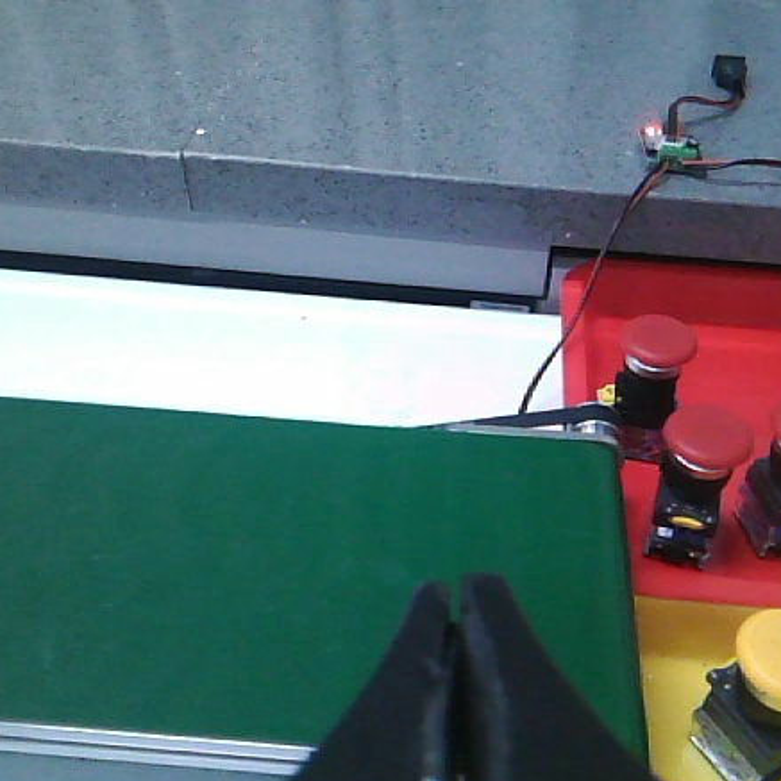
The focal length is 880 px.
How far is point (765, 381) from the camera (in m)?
0.527
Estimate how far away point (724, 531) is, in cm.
43.8
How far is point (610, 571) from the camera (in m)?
0.339
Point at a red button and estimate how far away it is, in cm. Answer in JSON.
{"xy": [708, 436], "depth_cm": 38.2}
